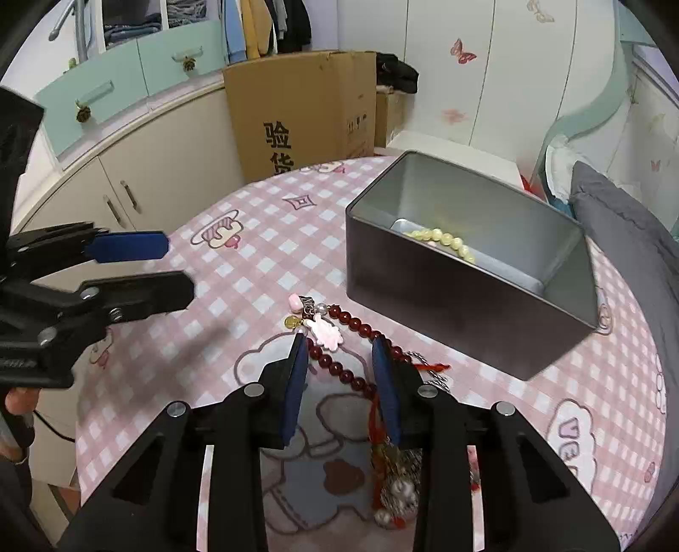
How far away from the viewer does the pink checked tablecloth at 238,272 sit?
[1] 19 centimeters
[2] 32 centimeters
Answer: 1
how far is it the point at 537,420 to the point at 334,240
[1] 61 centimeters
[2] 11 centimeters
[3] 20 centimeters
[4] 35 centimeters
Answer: 3
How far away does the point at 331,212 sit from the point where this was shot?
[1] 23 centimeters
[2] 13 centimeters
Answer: 1
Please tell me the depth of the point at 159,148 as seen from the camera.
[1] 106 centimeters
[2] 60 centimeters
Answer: 2
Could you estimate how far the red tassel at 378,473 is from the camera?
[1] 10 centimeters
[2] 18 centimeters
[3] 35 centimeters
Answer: 1
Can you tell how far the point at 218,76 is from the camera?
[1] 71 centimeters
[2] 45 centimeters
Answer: 1
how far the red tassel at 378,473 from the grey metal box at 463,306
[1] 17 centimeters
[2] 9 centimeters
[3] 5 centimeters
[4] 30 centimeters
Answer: 2
